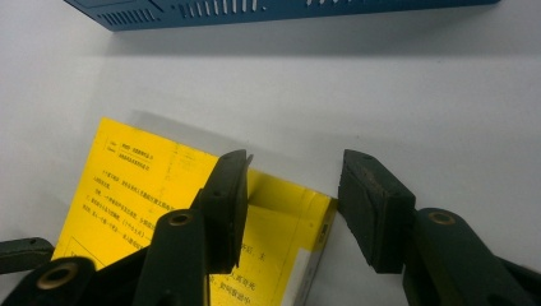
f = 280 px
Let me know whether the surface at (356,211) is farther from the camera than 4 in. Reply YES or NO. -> NO
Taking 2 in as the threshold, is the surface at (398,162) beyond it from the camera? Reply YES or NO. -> YES
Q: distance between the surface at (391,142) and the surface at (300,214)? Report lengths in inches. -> 1.8 in
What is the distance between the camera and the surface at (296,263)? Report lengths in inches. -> 3.9 in
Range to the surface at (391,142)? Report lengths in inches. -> 4.2 in
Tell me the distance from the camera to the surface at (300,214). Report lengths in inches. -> 4.0 in
